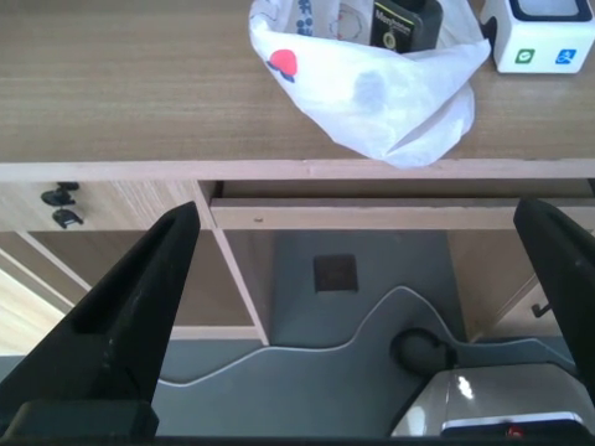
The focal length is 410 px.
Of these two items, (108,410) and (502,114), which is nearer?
(108,410)

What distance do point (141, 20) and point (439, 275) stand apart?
904 mm

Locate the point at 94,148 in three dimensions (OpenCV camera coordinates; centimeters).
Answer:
(-20.5, -7.6, 42.6)

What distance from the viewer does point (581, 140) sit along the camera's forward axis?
405 millimetres

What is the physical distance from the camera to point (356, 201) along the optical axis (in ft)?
1.650

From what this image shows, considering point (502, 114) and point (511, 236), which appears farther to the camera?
point (511, 236)

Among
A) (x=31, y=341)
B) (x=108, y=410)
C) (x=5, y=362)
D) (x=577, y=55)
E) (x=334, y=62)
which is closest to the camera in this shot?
(x=108, y=410)

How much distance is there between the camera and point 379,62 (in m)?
0.342

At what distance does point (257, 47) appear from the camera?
360 millimetres

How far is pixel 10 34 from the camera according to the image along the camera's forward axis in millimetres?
548

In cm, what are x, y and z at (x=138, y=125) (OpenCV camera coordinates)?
(-16.8, -10.2, 44.2)

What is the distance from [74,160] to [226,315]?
62.0cm

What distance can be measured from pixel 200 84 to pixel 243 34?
4.35 inches

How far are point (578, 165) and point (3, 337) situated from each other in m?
1.147

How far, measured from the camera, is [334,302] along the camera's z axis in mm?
1067

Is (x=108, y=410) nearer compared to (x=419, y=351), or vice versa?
(x=108, y=410)

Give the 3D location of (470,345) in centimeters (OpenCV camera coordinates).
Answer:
(43.7, 30.8, 98.8)

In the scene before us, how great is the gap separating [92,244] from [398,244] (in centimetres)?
77.4

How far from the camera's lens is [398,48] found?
39.7 cm

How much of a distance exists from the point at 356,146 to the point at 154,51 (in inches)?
12.29

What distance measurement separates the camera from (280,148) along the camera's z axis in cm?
41.5

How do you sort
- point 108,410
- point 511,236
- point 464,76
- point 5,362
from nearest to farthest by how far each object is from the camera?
point 108,410
point 464,76
point 511,236
point 5,362

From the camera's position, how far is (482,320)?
88.8 centimetres
